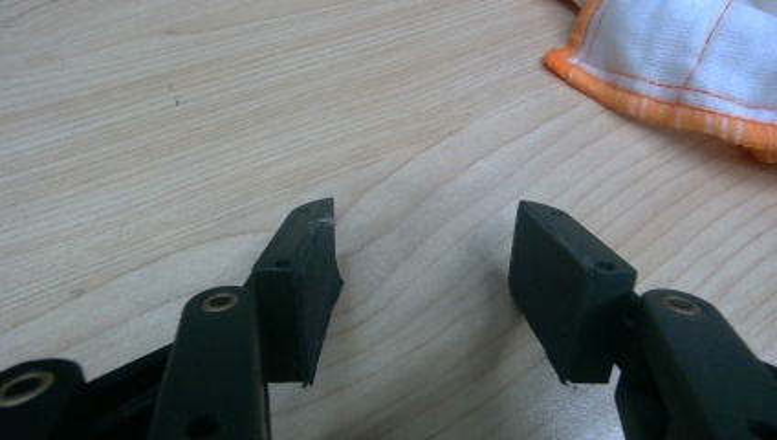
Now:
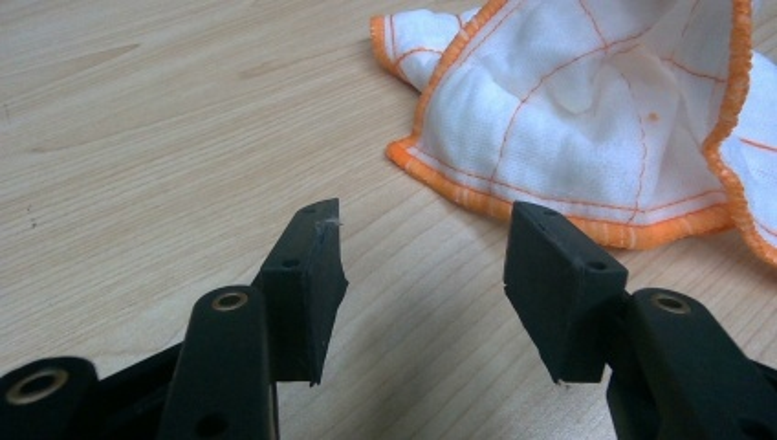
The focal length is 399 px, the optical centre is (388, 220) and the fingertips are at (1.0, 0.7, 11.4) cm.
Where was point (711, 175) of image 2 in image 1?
out of view
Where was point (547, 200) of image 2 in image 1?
[753, 109]
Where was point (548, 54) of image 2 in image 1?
out of view
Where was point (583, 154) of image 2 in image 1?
out of view
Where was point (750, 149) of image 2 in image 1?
out of view
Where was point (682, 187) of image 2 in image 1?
out of view
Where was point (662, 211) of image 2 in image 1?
out of view
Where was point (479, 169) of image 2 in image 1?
[666, 76]
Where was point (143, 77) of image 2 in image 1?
out of view
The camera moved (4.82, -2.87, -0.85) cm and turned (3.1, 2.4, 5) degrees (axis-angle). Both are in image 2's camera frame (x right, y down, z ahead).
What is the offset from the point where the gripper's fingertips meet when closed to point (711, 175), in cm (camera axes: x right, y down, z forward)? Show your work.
In image 1: out of view, so can't triangulate
Estimated depth ≈ 12.4 cm
Right of the camera ≈ 10.2 cm
Down from the camera ≈ -1.4 cm
From the fingertips = (right, down, depth) - fingertips = (10.2, -1.4, 12.4) - (1.0, 0.7, 11.4) = (9.2, -2.1, 1.0) cm
Between the fingers? no
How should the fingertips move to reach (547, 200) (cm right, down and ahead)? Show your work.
In image 1: (753, 109)
Lens distortion: small
Corrected for the turn = (753, 109) rotated by (-3.1, -2.4, -5) degrees = (709, 106)
Shift in x = 709 - 547 = 162 px
Pixels from centre = 709 - 388 = 321 px
Depth = (focal length * move right - pixels from centre * move ahead) / shift = (399 * 4.82 - 321 * (-0.85)) / 162 = (1923.18 - (-272.85)) / 162 = 2196.03 / 162 = 13.6 cm
Right of the camera = (x - centre x) * depth / focal length = (547 - 388) * 13.6 / 399 = 5.4 cm
Down from the camera = (y - centre y) * depth / focal length = (200 - 220) * 13.6 / 399 = -0.7 cm
From the fingertips = (right, down, depth) - fingertips = (5.4, -0.7, 13.6) - (1.0, 0.7, 11.4) = (4.4, -1.4, 2.2) cm
Between the fingers? no
